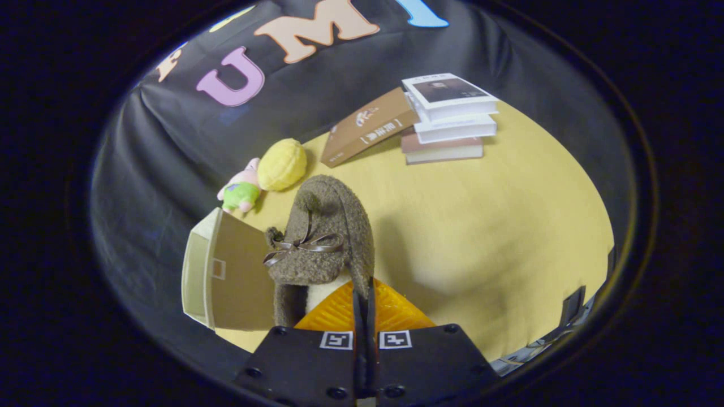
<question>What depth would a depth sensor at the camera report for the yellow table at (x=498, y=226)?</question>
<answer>about 0.253 m</answer>
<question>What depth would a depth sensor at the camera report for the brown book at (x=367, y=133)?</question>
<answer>about 0.369 m</answer>
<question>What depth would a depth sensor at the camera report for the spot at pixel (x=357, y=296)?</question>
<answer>about 0.113 m</answer>
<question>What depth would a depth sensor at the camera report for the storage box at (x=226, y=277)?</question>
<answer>about 0.240 m</answer>
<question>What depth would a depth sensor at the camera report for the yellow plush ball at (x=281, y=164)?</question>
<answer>about 0.442 m</answer>
